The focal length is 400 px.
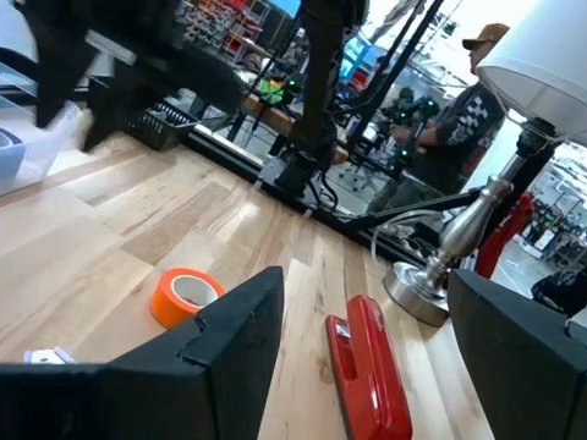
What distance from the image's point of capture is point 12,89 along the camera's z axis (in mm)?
545

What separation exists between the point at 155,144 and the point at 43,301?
0.40 metres

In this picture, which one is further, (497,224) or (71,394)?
(497,224)

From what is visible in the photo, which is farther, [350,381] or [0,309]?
[350,381]

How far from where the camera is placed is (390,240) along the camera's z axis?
830mm

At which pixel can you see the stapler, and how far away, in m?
(365, 359), 0.375 m

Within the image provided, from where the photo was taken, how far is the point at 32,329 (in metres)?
0.29

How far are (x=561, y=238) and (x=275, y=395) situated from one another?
15.629ft

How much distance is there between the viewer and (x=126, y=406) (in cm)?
4.1

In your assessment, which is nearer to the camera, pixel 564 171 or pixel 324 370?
pixel 324 370

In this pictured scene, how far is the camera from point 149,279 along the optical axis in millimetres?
391

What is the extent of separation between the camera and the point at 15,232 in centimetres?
35.7

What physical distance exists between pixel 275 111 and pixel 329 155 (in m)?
1.02

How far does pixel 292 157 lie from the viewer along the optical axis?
2.506 ft

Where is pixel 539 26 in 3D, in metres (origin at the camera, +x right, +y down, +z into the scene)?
(0.306, -0.242, 0.463)

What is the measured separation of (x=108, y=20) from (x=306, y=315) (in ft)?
1.14

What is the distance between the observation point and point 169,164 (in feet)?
2.13

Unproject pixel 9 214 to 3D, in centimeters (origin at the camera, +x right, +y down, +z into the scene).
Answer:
(-25.0, -0.5, 37.4)
